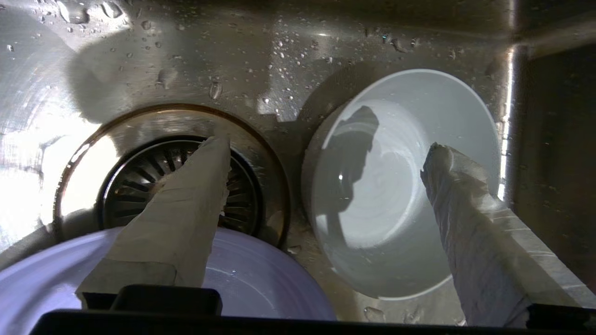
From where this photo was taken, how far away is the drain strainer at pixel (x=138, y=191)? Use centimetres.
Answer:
15.7 centimetres
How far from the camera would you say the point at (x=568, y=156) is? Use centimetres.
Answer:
19.7 centimetres
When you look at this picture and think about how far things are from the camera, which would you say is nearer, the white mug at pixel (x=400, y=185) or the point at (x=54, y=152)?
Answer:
The point at (x=54, y=152)
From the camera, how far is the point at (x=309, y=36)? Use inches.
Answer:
6.9 inches
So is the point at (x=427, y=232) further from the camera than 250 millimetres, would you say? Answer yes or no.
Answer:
No
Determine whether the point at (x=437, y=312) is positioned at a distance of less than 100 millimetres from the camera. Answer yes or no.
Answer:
No
